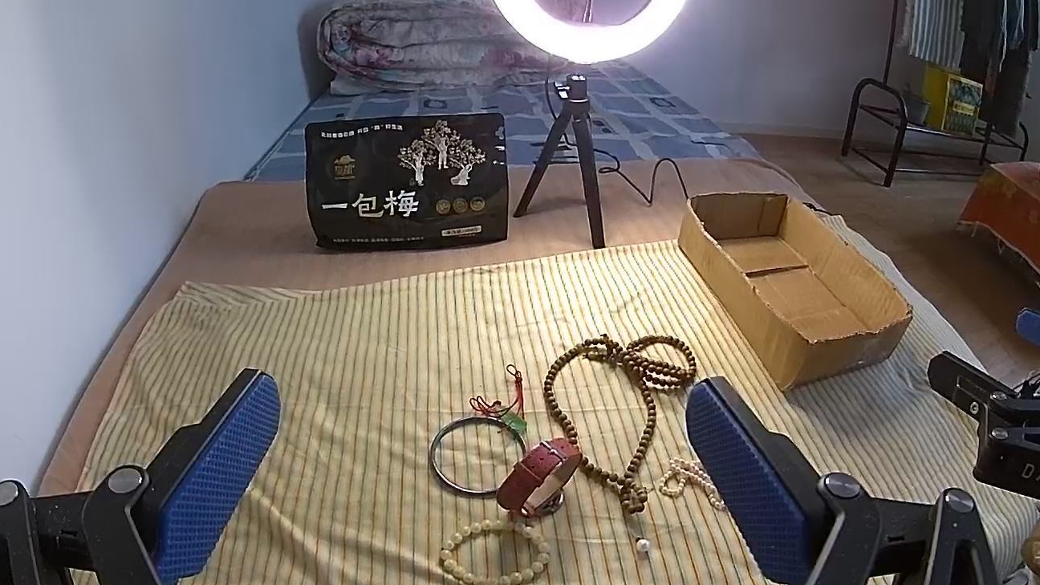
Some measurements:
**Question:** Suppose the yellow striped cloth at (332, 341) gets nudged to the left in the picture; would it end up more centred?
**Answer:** no

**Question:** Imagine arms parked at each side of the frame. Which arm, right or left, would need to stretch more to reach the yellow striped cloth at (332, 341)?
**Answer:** right

